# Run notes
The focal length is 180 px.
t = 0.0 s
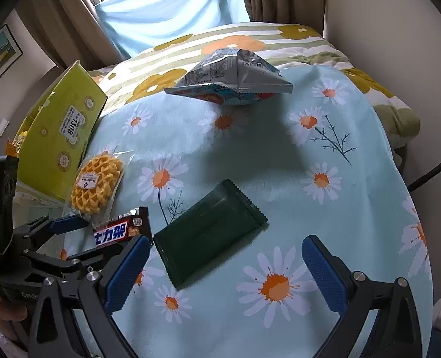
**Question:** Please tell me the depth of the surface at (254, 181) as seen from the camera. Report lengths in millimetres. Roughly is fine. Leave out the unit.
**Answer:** 173

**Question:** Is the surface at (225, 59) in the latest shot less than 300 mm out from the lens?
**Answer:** Yes.

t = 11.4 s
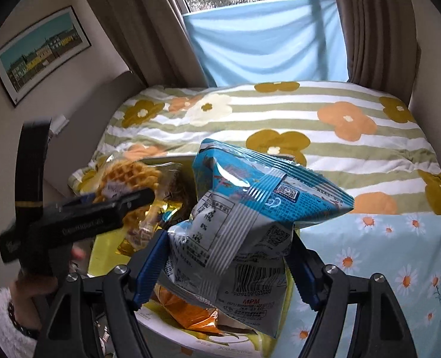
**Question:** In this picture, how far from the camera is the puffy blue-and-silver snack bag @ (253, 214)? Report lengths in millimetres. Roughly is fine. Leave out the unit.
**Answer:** 85

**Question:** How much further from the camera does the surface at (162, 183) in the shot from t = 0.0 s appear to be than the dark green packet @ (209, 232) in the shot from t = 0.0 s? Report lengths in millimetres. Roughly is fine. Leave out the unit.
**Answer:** 39

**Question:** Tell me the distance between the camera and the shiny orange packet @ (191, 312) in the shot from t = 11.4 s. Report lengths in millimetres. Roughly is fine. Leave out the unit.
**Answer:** 183

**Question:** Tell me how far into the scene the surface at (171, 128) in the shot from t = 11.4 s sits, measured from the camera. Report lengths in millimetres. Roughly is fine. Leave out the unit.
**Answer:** 1028

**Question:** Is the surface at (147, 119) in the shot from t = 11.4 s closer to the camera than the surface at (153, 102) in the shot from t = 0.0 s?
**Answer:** No.

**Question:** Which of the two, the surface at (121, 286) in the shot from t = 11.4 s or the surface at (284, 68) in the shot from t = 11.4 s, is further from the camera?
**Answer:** surface at (284, 68) in the shot from t = 11.4 s

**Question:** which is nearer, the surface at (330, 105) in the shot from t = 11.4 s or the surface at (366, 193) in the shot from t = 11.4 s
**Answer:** surface at (366, 193) in the shot from t = 11.4 s

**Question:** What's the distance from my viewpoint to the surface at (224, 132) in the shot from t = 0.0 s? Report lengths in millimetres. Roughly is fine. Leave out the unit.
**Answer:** 210

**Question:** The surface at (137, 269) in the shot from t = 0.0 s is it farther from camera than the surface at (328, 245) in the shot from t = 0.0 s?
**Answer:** No.

